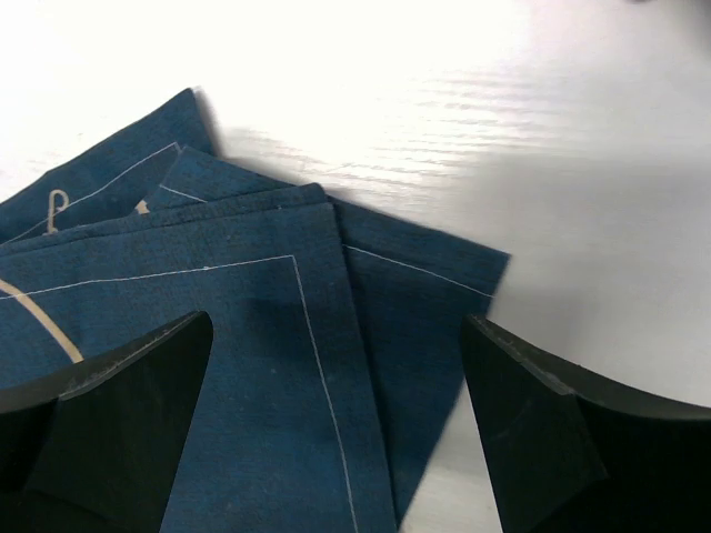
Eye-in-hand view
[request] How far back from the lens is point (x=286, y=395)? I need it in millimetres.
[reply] 201 mm
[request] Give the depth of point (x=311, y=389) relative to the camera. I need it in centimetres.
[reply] 19.7 cm
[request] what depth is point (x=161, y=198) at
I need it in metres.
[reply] 0.180 m
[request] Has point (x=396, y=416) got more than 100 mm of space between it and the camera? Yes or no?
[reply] yes
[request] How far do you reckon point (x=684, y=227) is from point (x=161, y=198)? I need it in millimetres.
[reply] 199 mm
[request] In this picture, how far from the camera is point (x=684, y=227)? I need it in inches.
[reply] 5.9 in
